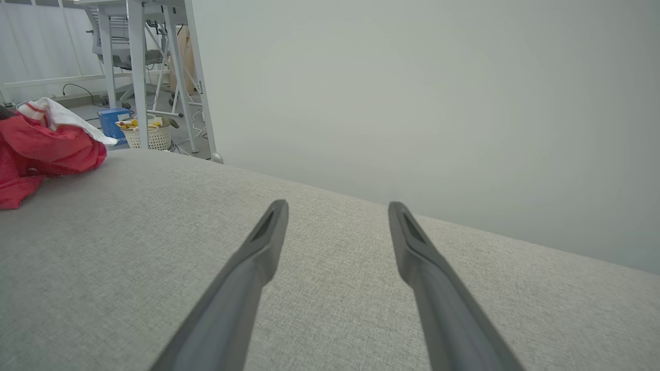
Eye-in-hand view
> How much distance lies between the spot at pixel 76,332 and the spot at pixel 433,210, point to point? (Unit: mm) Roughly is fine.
About 558 mm.
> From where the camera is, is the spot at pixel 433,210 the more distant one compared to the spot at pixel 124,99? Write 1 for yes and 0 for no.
0
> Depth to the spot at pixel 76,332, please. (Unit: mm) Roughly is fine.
About 168 mm.
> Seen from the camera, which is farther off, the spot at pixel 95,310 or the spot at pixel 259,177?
The spot at pixel 259,177.
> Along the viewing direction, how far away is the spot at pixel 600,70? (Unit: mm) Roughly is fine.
About 344 mm.
